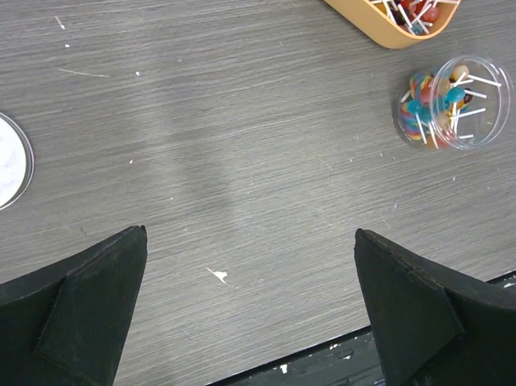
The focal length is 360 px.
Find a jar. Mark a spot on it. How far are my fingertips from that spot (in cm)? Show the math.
Where the fingertips would meet: pixel (249, 234), depth: about 14.9 cm
Jar: pixel (452, 107), depth: about 32.5 cm
Ahead = object depth - fingertip depth = 32.5 - 14.9 = 17.6 cm
Right of the fingertips: about 18.4 cm
Down from the fingertips: about -9.5 cm
Total distance = sqrt(ahead^2 + right^2 + down^2) = sqrt(17.6^2 + 18.4^2 + (-9.5)^2) = 27.2 cm
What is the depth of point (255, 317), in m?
0.338
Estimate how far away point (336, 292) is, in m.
0.359
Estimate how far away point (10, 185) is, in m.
0.266
